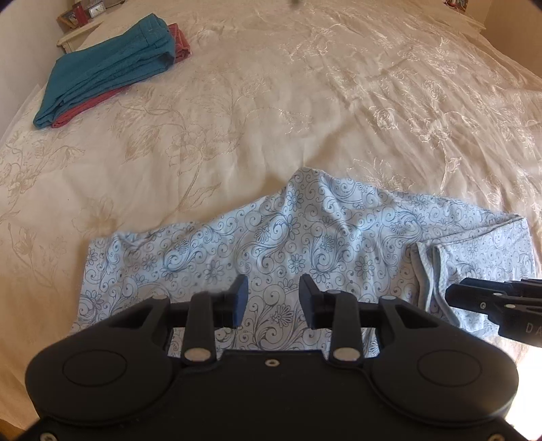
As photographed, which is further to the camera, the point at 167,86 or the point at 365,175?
the point at 167,86

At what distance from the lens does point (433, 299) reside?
205mm

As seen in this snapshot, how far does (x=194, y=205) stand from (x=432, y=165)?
0.296 metres

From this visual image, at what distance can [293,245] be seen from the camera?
233 mm

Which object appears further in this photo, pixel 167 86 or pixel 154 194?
pixel 167 86

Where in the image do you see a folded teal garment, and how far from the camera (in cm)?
[108,68], 31.5 cm

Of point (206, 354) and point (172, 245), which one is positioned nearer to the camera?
point (206, 354)

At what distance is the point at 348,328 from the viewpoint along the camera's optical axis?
0.238 ft

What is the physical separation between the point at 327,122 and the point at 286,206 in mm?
143

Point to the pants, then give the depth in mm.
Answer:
[305, 244], 231 mm

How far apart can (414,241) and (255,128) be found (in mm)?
225

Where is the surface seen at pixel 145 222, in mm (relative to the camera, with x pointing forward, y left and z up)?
(251, 139, 0)

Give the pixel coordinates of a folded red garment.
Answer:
(179, 42)

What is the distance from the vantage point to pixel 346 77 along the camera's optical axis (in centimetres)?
35.0

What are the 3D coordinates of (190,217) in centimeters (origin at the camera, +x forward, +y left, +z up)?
(25.5, 8.7, 0.5)

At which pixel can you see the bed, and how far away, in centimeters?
(271, 112), 31.1 centimeters

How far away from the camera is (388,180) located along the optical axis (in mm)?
266

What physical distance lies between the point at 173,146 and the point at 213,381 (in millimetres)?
294

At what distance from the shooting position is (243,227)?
0.791ft

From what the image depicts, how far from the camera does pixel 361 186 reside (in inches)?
9.76

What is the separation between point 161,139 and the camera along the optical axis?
0.293 m
